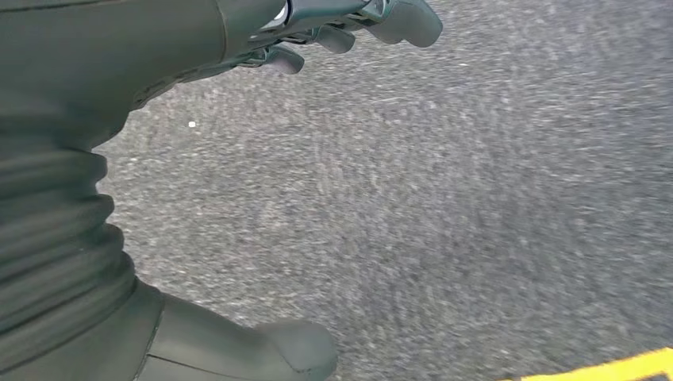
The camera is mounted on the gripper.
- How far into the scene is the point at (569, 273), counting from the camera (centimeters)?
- roughly 26.8 cm
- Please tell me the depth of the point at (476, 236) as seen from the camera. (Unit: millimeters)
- roughly 275 mm
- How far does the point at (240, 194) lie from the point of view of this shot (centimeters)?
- roughly 29.7 cm
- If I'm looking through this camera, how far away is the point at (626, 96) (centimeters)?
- roughly 31.5 cm
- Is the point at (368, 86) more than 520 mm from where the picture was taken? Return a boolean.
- false
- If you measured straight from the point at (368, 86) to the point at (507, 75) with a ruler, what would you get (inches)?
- roughly 5.2 in
